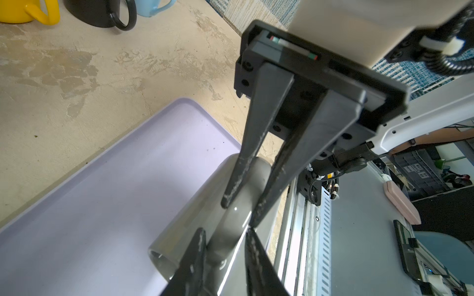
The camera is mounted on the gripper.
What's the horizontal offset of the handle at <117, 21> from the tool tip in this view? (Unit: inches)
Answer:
Left by 7.8 in
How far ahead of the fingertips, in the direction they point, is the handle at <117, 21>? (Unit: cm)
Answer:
Around 29.3 cm
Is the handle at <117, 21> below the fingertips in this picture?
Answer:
Nope
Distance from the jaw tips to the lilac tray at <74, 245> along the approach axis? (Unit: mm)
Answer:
Around 43 mm
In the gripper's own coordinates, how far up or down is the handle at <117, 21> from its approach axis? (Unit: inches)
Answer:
Up by 5.4 in
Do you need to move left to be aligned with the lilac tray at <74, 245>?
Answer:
Yep
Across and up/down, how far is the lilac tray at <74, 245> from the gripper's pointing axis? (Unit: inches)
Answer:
Left by 6.1 in, then down by 2.9 in
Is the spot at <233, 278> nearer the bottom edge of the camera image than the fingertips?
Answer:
Yep
